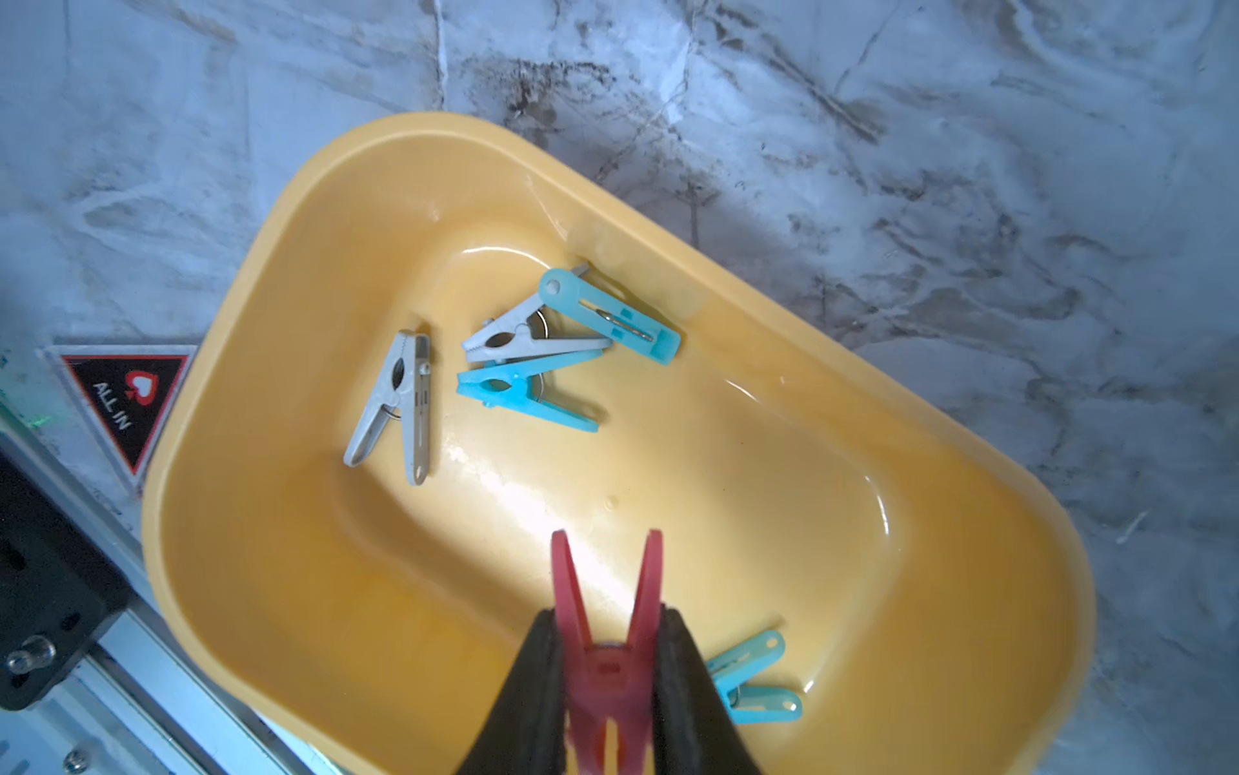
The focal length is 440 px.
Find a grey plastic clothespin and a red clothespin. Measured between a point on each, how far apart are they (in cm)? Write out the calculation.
Grey plastic clothespin: at (402, 385), depth ≈ 16.6 cm
Red clothespin: at (608, 671), depth ≈ 8.0 cm
Gap across the image ≈ 9.3 cm
Depth gap = 16.6 − 8.0 = 8.6 cm
Distance = √(gap across the image² + depth gap²) = √(9.3² + 8.6²) = 12.7 cm
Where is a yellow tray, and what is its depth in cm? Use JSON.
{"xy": [350, 593], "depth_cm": 16.1}
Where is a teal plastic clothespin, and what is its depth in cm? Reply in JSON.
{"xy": [755, 703], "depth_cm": 17.9}
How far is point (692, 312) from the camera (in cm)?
14.3
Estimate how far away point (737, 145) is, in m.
0.170
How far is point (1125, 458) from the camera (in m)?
0.175
